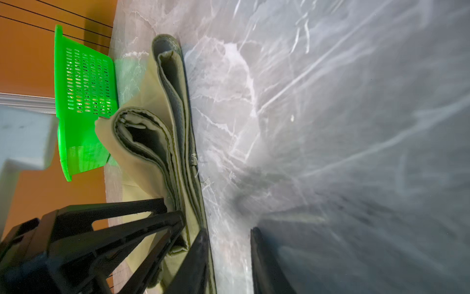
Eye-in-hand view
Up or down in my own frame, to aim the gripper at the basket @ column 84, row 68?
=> up
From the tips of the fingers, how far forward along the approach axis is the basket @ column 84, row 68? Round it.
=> around 31 centimetres
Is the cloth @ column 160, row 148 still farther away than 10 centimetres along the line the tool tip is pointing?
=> nope
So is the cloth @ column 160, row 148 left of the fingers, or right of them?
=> left
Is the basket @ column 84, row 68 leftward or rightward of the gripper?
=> left
